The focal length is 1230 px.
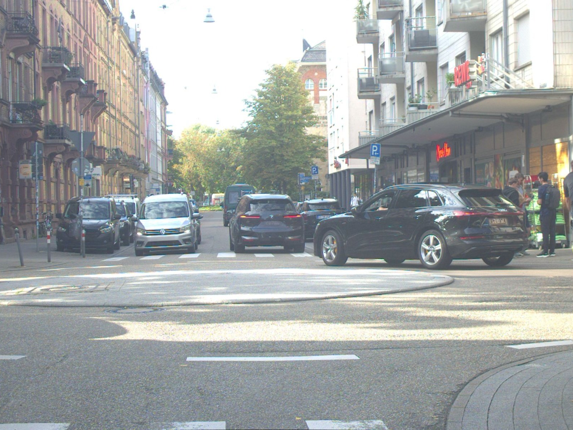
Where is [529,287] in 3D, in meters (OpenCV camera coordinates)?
(3.51, 1.05, 17.78)

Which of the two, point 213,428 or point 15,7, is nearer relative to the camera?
point 213,428

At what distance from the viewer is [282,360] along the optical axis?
35.9 feet

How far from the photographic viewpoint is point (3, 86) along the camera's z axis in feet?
146

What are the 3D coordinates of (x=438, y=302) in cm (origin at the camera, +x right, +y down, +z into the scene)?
(195, 111, 1575)

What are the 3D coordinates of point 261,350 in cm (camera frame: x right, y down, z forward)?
(-24, 128, 1169)

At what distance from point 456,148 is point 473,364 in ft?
108

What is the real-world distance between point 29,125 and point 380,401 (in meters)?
40.0

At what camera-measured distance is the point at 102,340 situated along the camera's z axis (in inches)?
489

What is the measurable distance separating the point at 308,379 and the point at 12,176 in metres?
37.0

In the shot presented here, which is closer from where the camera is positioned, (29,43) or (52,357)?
(52,357)

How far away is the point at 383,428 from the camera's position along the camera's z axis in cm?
782

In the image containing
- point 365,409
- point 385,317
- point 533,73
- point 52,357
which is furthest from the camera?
point 533,73

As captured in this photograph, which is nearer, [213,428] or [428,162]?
[213,428]

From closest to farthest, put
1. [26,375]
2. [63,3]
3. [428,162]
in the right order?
[26,375], [428,162], [63,3]

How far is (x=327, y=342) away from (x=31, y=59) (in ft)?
131

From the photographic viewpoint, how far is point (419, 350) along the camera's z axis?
1135 centimetres

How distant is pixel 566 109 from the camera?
2945 cm

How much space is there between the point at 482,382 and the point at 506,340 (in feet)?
8.74

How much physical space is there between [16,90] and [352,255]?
2565cm

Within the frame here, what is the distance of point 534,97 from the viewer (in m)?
28.1

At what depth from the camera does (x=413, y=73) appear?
53.1 metres

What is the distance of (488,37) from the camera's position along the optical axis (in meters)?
37.2
